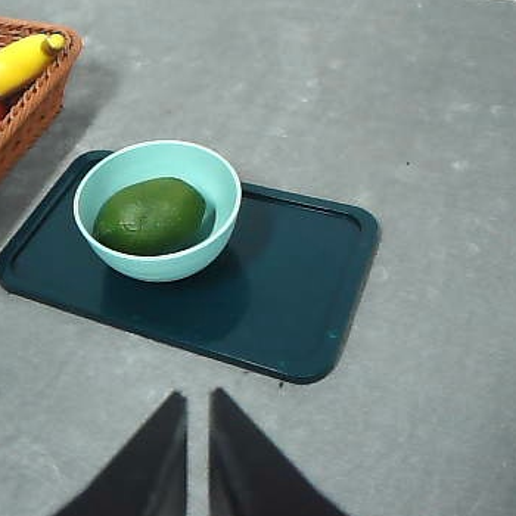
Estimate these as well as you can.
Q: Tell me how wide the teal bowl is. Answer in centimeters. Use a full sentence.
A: In reality, the teal bowl is 11.5 centimeters wide.
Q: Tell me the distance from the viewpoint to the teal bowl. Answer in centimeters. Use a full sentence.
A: The distance between the lens and the teal bowl is 50.3 centimeters.
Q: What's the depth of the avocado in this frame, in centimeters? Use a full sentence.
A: The z-distance from the camera to the avocado is 46.8 centimeters.
